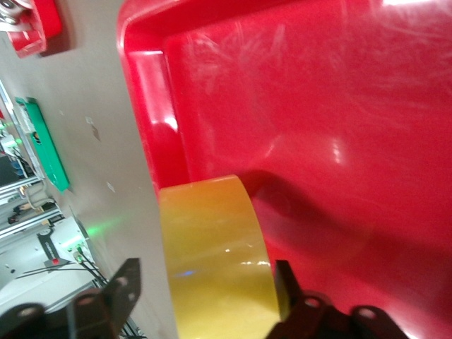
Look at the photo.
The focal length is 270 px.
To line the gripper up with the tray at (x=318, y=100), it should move 2.2 in to the right and 3.8 in up.
